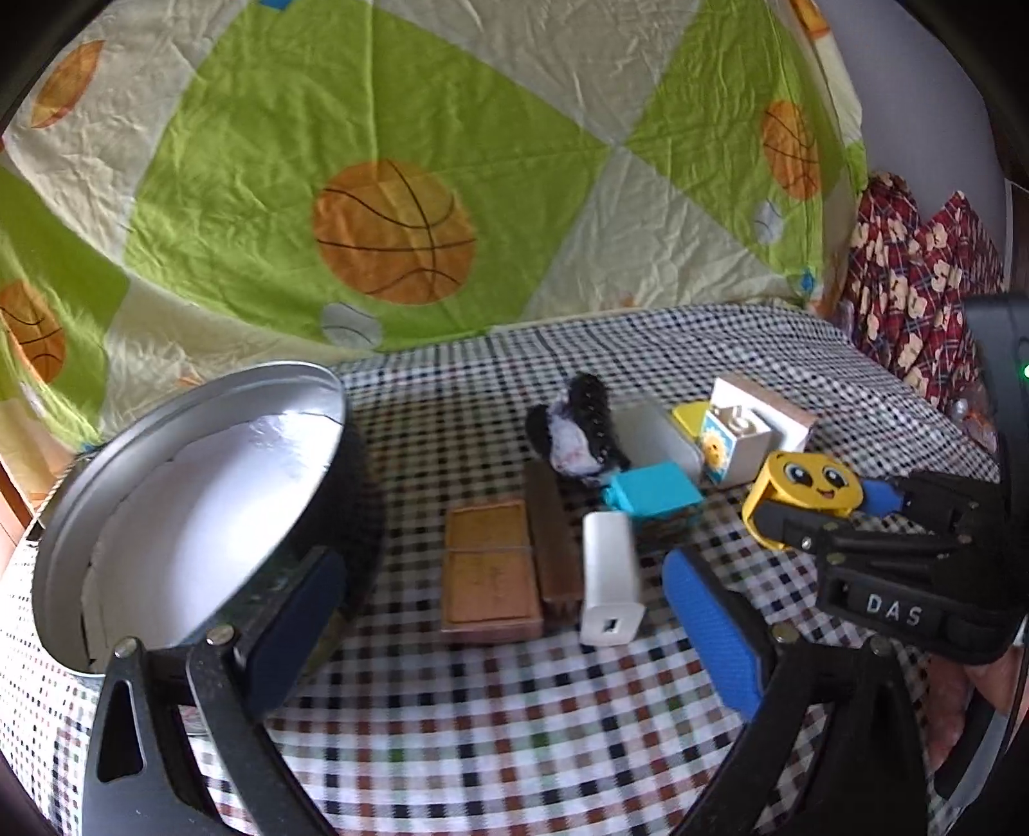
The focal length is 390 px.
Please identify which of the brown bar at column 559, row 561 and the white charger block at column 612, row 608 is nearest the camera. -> the white charger block
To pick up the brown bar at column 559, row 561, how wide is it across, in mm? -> ~18 mm
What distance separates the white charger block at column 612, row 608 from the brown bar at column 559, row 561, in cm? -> ~3.7 cm
